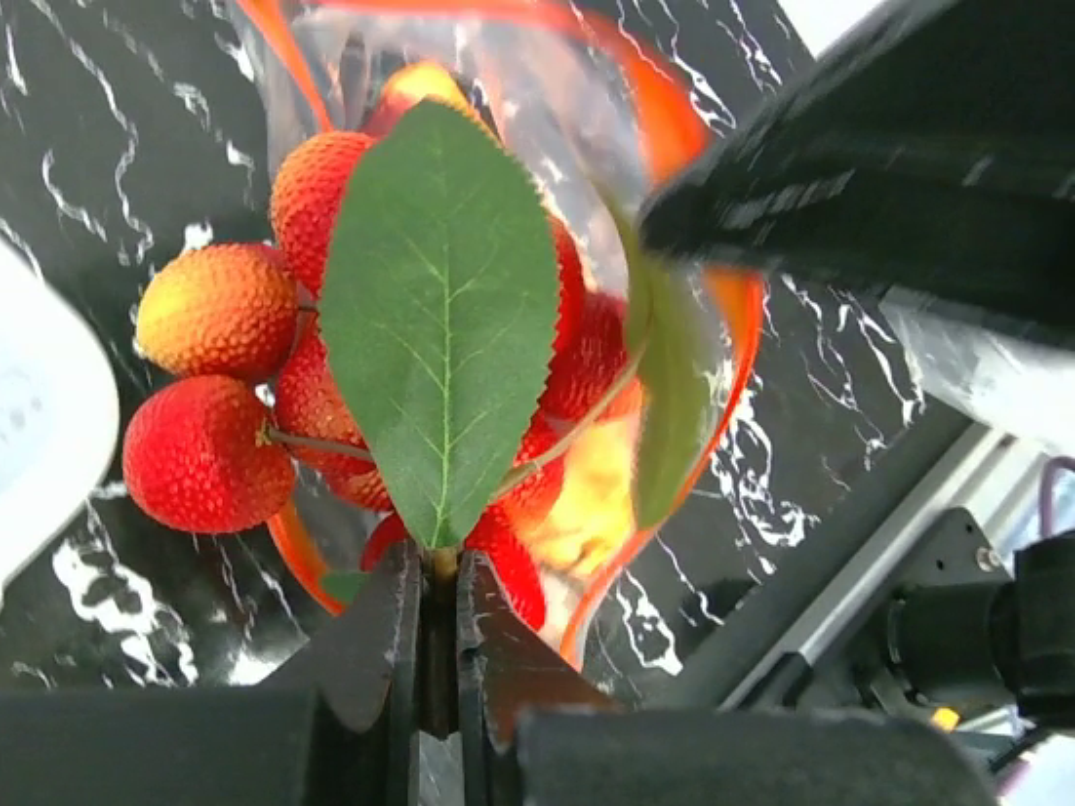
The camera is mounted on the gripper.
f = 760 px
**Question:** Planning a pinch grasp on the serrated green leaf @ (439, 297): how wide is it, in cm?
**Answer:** 3.8 cm

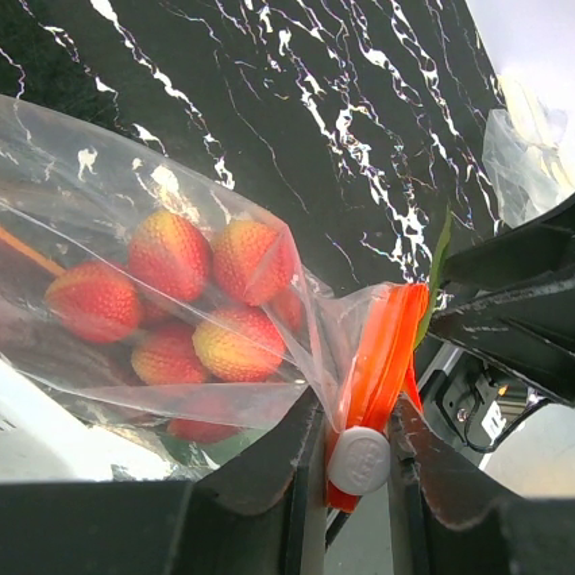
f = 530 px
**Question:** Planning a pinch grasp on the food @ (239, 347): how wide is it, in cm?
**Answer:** 3.6 cm

